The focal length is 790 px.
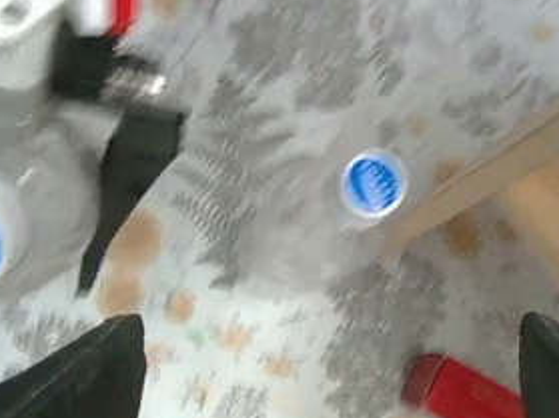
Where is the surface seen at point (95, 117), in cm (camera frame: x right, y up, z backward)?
(-5.9, 3.0, -26.2)

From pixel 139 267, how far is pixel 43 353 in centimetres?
8.1

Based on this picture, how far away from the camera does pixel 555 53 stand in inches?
24.93

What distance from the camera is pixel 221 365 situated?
0.525 m

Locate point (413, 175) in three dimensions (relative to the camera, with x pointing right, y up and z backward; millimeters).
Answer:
(101, 25, -583)

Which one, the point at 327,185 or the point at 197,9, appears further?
the point at 197,9

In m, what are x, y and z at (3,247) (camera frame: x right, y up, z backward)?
(-0.067, -0.009, -0.198)

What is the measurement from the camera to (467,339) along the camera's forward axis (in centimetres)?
56.1

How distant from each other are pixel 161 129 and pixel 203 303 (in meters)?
0.275

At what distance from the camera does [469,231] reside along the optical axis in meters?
0.581

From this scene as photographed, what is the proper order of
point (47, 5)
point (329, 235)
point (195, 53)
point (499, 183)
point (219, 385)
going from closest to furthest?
point (47, 5) → point (499, 183) → point (329, 235) → point (219, 385) → point (195, 53)

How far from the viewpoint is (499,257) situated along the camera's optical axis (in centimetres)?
58.1

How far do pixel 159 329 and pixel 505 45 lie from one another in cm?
35.1

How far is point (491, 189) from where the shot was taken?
0.363 m

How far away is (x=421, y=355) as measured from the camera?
54.7cm

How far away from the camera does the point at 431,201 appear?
42.0 centimetres

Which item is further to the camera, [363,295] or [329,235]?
[363,295]

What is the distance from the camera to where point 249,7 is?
1.939ft

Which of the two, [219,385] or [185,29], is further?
[185,29]

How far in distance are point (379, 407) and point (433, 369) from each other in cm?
5.4

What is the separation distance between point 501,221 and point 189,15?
0.277 m

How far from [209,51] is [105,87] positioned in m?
0.365

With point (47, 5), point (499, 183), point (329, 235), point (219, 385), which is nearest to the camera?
point (47, 5)
